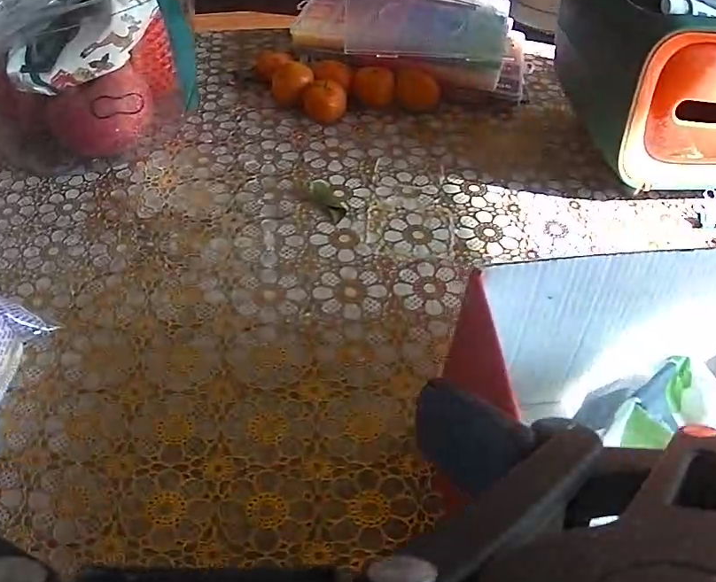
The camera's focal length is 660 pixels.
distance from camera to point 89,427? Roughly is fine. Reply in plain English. Looks like 325 mm.
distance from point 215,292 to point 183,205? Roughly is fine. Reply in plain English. 88 mm
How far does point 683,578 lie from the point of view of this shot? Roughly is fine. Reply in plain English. Its depth is about 59 mm.
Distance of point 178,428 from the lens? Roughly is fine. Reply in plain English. Depth: 331 mm.
